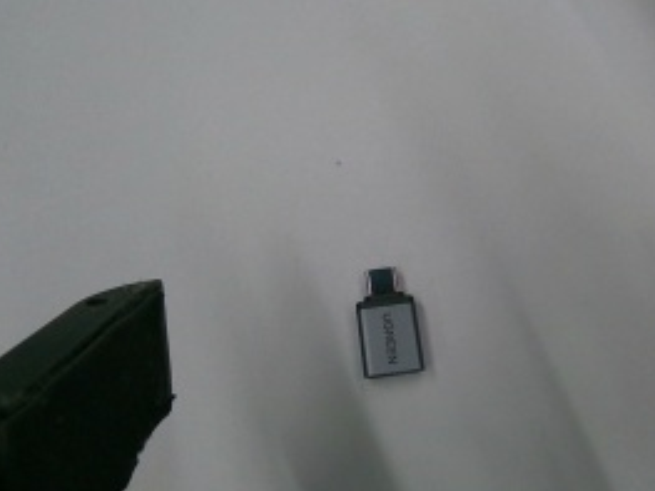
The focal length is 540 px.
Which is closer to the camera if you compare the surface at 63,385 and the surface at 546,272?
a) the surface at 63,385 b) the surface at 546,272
a
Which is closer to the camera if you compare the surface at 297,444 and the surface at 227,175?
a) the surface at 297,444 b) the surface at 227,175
a
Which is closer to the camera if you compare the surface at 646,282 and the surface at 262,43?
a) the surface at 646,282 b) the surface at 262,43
a
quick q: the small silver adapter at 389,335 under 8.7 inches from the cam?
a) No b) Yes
b
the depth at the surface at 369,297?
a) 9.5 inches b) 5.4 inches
b
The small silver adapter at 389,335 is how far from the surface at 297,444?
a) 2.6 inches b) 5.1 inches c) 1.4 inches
c
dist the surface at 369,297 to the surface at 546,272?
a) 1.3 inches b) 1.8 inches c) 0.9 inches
b
